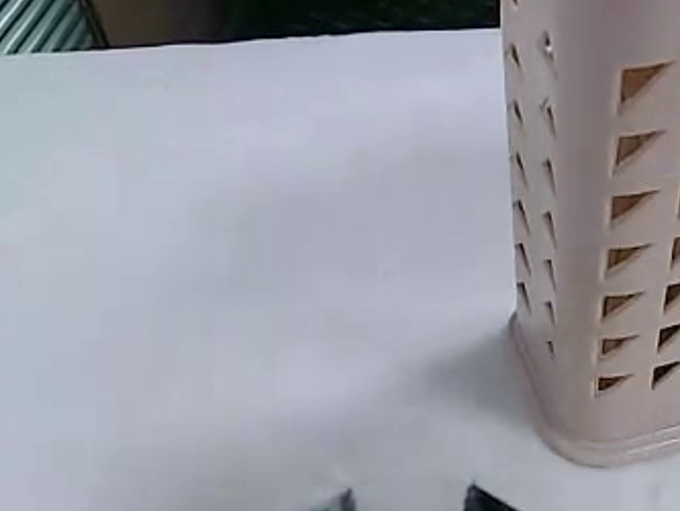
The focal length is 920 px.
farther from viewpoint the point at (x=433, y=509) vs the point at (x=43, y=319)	the point at (x=43, y=319)
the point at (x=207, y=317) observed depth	33 centimeters
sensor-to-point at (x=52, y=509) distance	28 centimeters
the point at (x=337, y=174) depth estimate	38 centimeters
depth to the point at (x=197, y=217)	38 centimeters
